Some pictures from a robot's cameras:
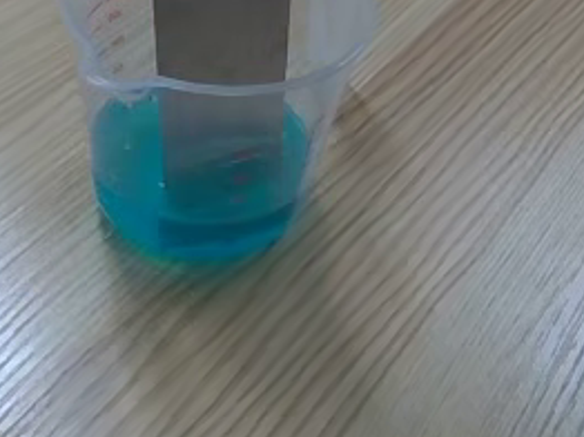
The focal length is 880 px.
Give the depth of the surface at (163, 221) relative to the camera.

approx. 280 millimeters

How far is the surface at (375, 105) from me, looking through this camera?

approx. 369 millimeters

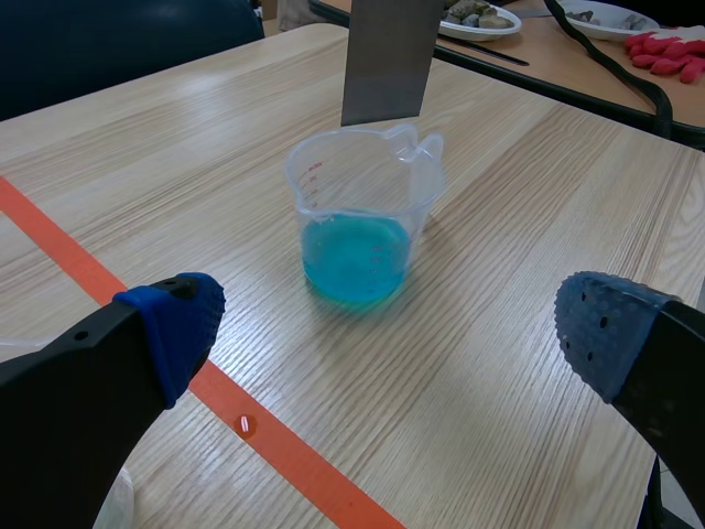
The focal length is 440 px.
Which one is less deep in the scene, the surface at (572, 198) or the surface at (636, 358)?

the surface at (636, 358)

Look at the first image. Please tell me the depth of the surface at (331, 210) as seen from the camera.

approx. 325 millimeters

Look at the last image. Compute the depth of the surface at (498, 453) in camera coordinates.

approx. 233 millimeters

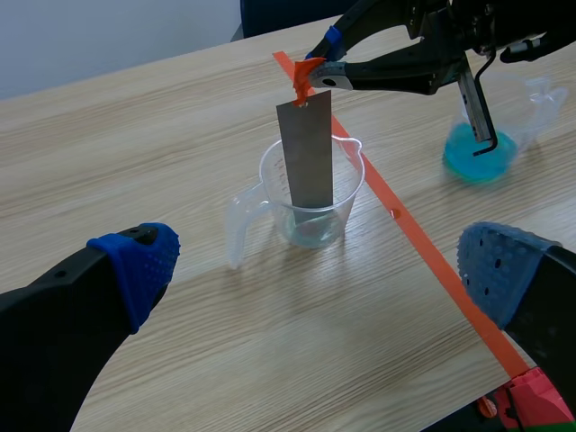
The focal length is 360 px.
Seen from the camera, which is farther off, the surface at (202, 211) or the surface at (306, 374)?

the surface at (202, 211)

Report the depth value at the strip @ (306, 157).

approx. 295 millimeters

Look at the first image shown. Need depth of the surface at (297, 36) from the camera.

approx. 304 millimeters

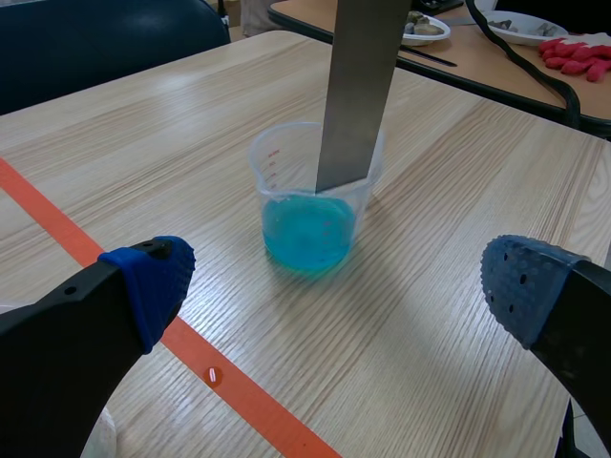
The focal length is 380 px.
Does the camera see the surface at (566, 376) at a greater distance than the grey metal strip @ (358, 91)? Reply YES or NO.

NO

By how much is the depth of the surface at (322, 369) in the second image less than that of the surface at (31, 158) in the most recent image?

112 millimeters

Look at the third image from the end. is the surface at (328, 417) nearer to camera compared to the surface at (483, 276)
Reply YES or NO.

YES

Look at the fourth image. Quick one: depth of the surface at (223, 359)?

approx. 243 millimeters

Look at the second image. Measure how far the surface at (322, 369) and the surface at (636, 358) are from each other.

approx. 197 millimeters

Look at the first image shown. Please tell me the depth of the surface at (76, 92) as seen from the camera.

approx. 348 millimeters

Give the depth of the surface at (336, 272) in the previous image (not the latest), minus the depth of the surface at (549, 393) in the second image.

95 millimeters

